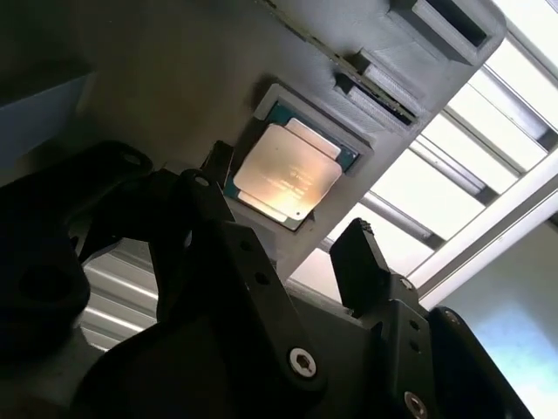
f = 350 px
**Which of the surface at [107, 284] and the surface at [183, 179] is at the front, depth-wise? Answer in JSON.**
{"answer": "surface at [183, 179]"}

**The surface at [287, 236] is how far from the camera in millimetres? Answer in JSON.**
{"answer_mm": 200}

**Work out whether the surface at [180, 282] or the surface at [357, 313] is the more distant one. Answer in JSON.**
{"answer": "surface at [357, 313]"}

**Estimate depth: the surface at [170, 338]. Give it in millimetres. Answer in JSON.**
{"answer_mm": 65}

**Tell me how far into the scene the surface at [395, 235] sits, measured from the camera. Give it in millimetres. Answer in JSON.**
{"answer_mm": 211}

